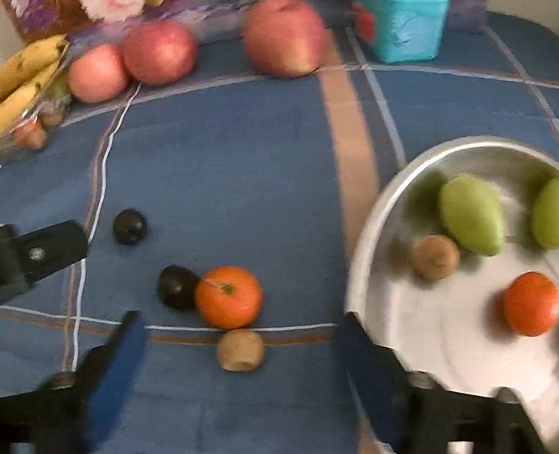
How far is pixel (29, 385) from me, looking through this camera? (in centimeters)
16.6 cm
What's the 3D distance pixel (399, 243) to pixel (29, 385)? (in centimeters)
27.7 cm
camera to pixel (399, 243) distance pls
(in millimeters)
178 mm
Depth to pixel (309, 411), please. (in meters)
0.152 m
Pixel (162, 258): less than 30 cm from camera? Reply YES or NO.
YES
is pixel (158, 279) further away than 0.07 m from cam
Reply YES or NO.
YES
